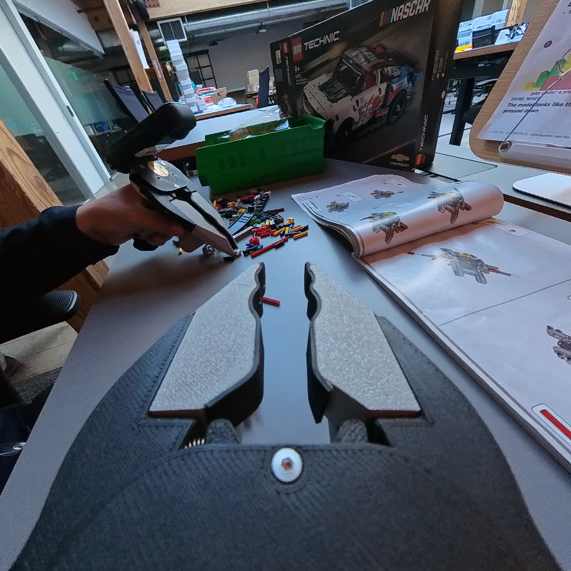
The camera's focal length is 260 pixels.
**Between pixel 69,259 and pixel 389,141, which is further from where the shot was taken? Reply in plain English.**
The farther one is pixel 389,141.

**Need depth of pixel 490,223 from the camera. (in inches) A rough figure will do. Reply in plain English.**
Roughly 13in from the viewpoint.

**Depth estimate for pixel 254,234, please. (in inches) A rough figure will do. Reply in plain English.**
Depth: 16in.

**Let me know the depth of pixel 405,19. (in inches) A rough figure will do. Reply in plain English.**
The camera is 16in from pixel 405,19.

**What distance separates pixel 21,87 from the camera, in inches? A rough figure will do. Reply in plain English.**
Somewhere near 126in.

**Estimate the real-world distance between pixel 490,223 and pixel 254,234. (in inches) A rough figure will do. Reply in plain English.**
I'd say 12in.

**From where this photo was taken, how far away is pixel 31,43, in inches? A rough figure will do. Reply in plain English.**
Roughly 138in.

